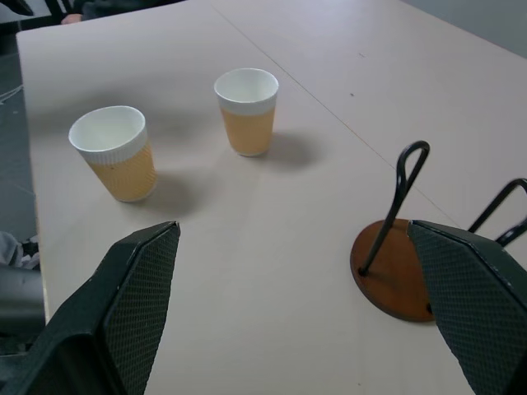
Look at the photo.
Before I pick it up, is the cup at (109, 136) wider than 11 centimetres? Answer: No
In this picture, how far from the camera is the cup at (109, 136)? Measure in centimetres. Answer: 34.6 centimetres
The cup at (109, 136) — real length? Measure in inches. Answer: 3.9 inches
